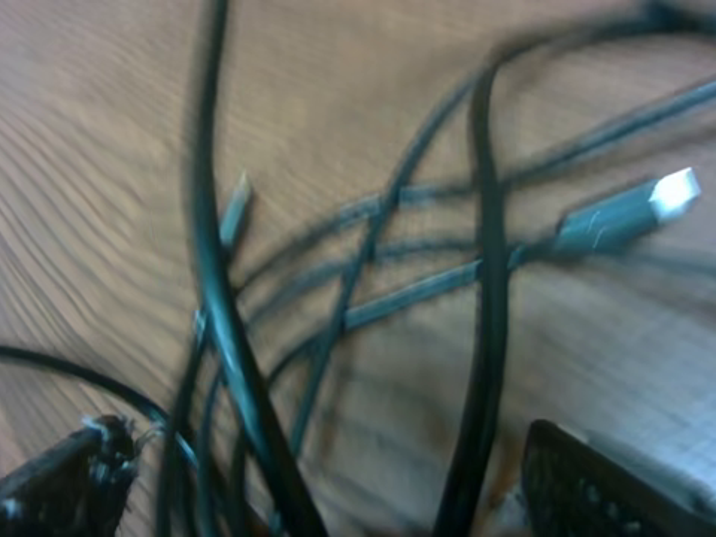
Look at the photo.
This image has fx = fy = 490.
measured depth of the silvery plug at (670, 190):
136 millimeters
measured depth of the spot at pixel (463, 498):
124 millimeters
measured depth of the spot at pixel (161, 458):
154 millimeters
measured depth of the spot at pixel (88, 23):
274 millimeters
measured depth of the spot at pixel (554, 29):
168 millimeters
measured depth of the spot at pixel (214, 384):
158 millimeters
